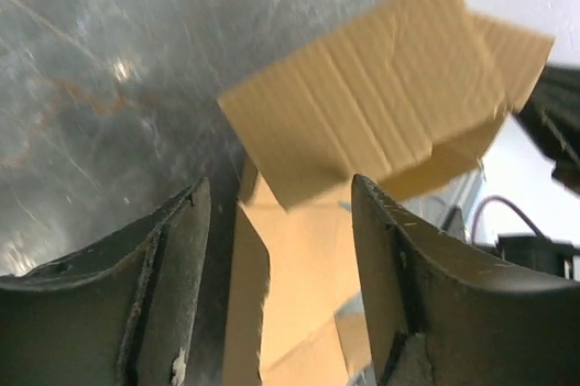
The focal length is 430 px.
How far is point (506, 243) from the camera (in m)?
0.506
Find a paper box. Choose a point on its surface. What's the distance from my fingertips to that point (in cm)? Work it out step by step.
Where the fingertips would meet: at (278, 187), depth ≈ 14.9 cm
Paper box: at (400, 99), depth ≈ 14.5 cm
Ahead = object depth - fingertip depth = 14.5 - 14.9 = -0.4 cm
Right of the fingertips ≈ 4.1 cm
Down from the fingertips ≈ -3.0 cm
Total distance = √(ahead² + right² + down²) = √((-0.4)² + 4.1² + (-3.0)²) = 5.1 cm
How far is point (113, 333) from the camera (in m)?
0.065
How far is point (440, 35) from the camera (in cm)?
13.8
